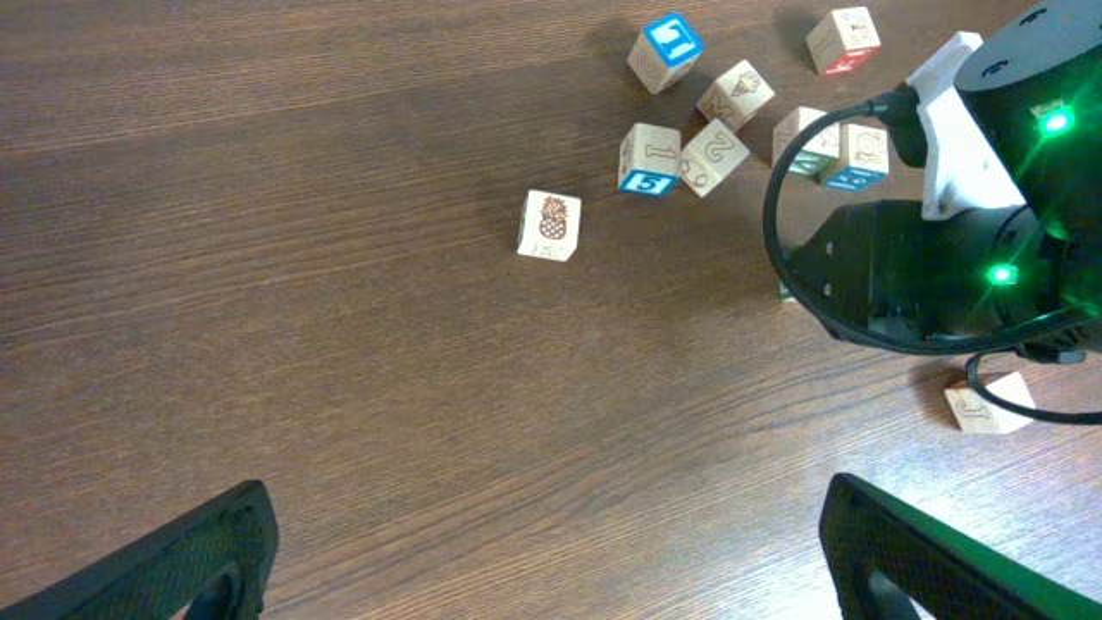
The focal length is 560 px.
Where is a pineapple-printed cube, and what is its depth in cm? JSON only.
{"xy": [548, 226], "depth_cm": 31.1}
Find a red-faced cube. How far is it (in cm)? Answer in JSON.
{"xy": [844, 40], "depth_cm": 37.7}
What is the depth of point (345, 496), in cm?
29.3
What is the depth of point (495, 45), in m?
0.362
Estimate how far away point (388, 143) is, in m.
0.336
